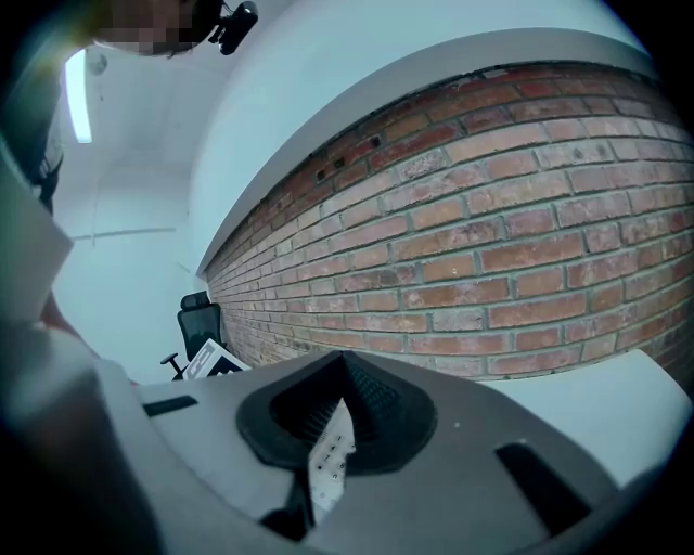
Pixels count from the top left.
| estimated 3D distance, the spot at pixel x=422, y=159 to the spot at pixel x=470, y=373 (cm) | 49.6 |
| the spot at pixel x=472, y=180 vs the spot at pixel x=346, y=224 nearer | spot at pixel x=472, y=180 |
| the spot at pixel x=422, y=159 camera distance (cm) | 30.0 |
